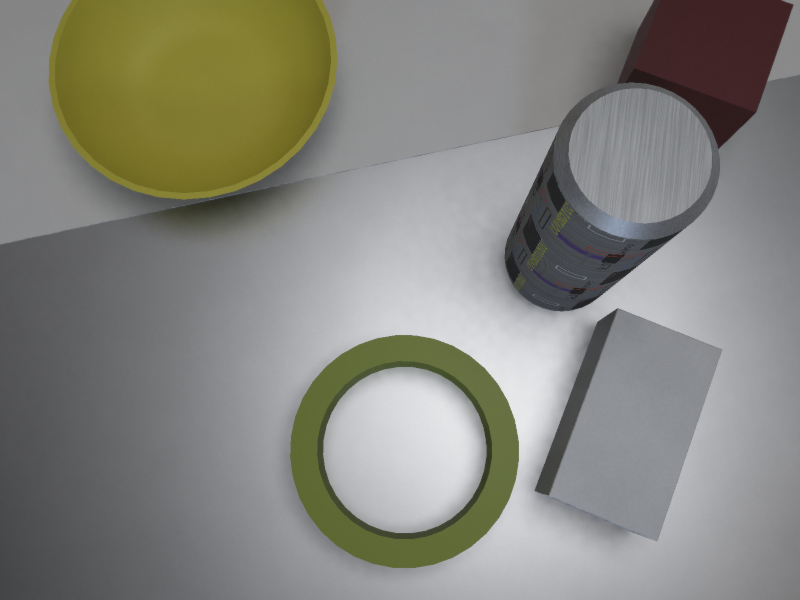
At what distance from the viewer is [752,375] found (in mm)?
359

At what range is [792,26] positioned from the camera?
1.288ft

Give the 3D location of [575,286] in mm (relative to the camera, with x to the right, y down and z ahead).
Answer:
(71, -5, 309)

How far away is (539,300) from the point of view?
351mm

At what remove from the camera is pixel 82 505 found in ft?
1.151

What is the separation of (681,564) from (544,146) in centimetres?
20.7

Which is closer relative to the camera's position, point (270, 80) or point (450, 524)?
point (450, 524)

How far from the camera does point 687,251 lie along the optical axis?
1.218 ft

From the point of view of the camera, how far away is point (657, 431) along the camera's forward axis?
0.318 metres

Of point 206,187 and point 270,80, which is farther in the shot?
point 270,80

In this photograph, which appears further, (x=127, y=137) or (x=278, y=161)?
(x=127, y=137)

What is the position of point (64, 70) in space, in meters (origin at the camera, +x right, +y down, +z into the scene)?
(-0.159, -0.109, 0.361)

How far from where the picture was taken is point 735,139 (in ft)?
1.253

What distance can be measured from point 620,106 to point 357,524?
199 millimetres

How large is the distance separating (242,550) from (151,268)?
141 mm

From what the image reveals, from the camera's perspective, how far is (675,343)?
325mm

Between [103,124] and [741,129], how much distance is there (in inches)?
12.42
